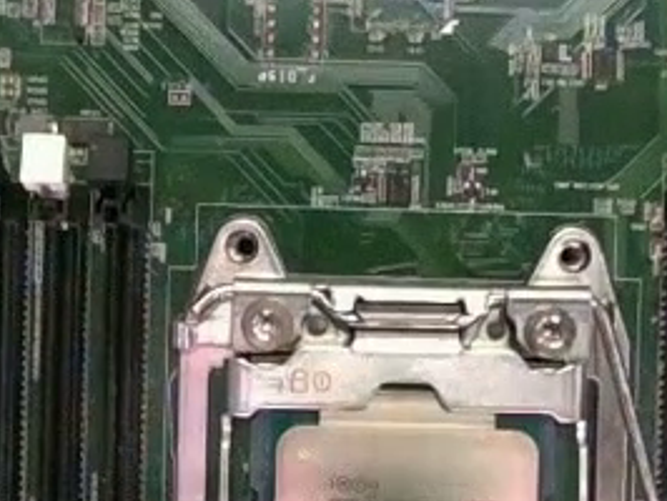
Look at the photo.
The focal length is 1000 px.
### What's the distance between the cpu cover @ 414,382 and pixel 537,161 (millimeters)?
43 mm

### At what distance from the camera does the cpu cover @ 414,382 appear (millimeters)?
161 mm

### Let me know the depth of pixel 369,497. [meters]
0.160 m

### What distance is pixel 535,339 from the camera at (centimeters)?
16.2 cm

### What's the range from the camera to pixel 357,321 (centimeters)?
16.2 cm

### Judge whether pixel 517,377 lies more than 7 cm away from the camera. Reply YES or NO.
YES

